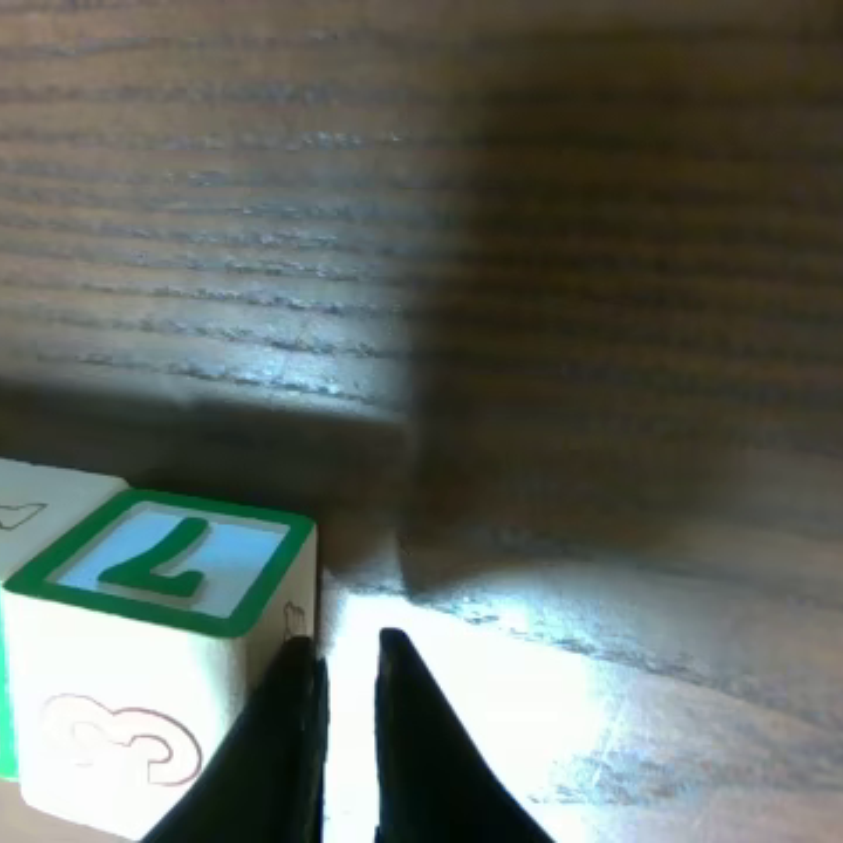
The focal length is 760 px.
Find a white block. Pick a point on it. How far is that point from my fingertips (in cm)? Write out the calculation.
Where the fingertips would meet: at (328, 697), depth ≈ 9.5 cm
White block: at (158, 605), depth ≈ 8.4 cm
Forward = object depth - fingertip depth = 8.4 - 9.5 = -1.1 cm
Right of the fingertips ≈ -1.9 cm
Down from the fingertips ≈ -1.4 cm
Distance = sqrt(forward^2 + right^2 + down^2) = sqrt((-1.1)^2 + (-1.9)^2 + (-1.4)^2) = 2.6 cm
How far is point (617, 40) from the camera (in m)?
0.080
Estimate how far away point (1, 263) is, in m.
0.107
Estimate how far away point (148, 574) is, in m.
0.089
